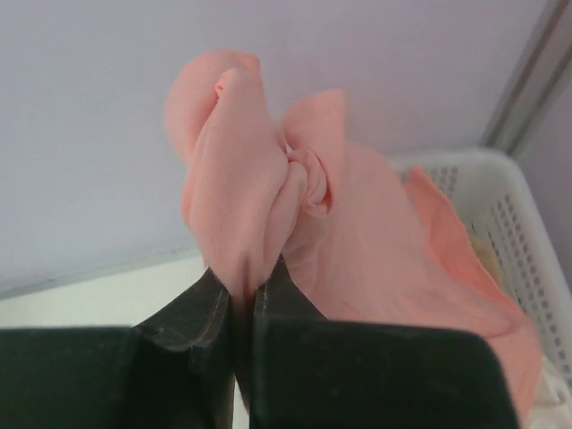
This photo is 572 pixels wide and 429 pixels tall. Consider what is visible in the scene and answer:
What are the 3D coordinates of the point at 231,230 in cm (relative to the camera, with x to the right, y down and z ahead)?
(-1.6, 0.5, 11.4)

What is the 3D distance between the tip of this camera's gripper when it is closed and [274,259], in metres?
0.032

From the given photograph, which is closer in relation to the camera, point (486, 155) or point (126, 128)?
point (126, 128)

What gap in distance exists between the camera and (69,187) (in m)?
0.350

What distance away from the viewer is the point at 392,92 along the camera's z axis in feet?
1.028

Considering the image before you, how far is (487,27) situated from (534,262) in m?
0.205

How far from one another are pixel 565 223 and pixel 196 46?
1.114 feet

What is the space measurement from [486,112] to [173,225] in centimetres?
35.2

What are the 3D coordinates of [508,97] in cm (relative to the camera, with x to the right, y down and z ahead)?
(19.3, -10.2, 34.5)

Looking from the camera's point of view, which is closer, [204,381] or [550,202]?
[204,381]

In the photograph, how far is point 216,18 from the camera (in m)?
0.224

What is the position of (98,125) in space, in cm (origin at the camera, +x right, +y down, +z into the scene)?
(-14.4, -6.9, 28.5)

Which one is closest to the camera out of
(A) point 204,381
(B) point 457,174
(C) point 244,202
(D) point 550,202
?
(A) point 204,381

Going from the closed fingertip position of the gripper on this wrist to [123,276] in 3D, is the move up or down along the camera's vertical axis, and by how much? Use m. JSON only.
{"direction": "down", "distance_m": 0.070}

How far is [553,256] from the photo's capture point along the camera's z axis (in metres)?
0.338

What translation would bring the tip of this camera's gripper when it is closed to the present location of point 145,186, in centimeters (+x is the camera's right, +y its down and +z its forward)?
(-12.5, -4.5, 22.5)

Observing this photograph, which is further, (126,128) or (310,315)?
(126,128)

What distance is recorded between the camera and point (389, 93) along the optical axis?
314 mm

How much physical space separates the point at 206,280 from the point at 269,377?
0.078 metres

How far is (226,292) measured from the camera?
9.8cm

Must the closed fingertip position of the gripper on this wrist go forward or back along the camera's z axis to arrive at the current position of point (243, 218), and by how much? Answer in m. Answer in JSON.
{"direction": "back", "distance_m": 0.033}

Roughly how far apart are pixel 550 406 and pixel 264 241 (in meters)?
0.332

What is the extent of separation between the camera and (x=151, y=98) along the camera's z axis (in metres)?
0.271

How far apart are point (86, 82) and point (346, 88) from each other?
0.617 feet

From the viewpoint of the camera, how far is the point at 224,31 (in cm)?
23.3

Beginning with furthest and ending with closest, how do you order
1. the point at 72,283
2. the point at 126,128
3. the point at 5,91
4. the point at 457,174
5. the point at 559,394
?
the point at 72,283
the point at 457,174
the point at 559,394
the point at 126,128
the point at 5,91

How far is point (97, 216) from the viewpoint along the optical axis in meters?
0.409
